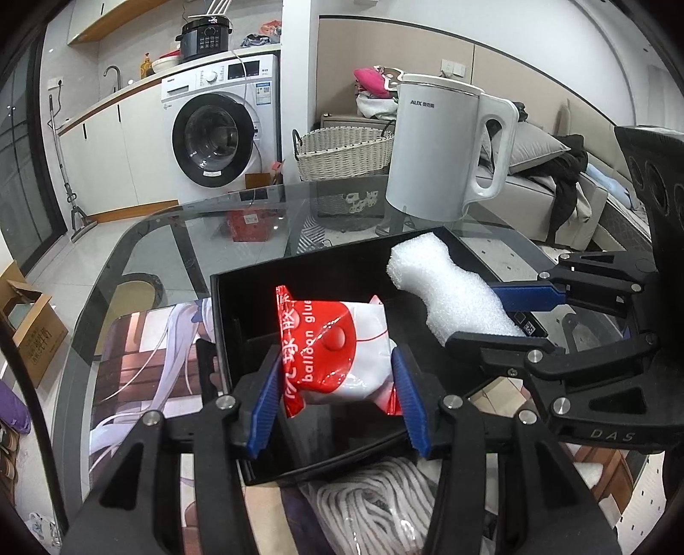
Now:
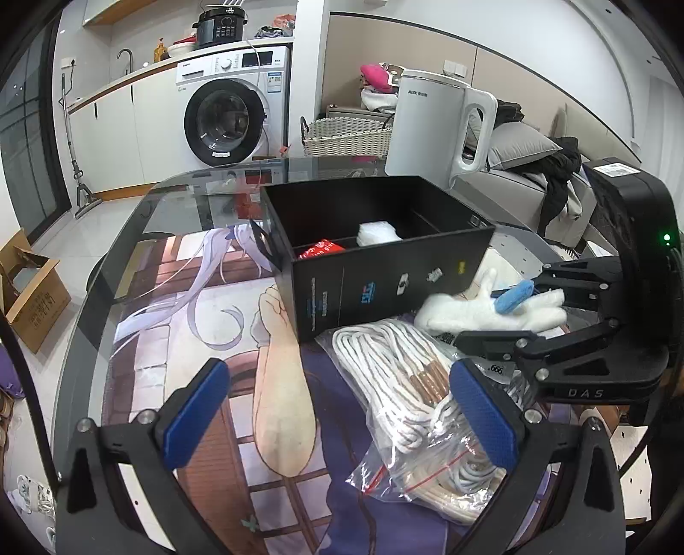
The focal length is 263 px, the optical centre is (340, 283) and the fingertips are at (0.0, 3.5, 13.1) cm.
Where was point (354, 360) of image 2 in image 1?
[341, 532]
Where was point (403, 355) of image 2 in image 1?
[401, 526]
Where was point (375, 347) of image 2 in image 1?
[367, 517]
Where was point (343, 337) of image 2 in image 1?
[329, 498]
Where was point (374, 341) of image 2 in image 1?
[367, 506]
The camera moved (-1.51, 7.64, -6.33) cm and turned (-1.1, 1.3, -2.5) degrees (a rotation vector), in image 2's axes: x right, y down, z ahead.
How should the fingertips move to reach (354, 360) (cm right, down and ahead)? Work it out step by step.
Match in image 1: (341, 532)
Lens distortion: too large to triangulate
Estimated depth ≈ 15.0 cm
Right of the camera = (x - centre x) × depth / focal length = (354 - 340) × 15.0 / 263 = 0.8 cm
Down from the camera = (y - centre y) × depth / focal length = (360 - 283) × 15.0 / 263 = 4.4 cm
From the fingertips = (right, down, depth) - fingertips = (0.8, 4.4, 15.0) - (0.0, 3.5, 13.1) = (0.8, 0.9, 1.9) cm
Would closing now pinch that exact spot? no
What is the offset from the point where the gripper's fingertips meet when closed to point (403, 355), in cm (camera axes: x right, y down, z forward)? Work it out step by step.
Match in image 1: (401, 526)
Lens distortion: too large to triangulate
Estimated depth ≈ 14.7 cm
Right of the camera ≈ 3.7 cm
Down from the camera ≈ 4.2 cm
From the fingertips = (right, down, depth) - fingertips = (3.7, 4.2, 14.7) - (0.0, 3.5, 13.1) = (3.7, 0.7, 1.6) cm
Would closing now pinch that exact spot? maybe
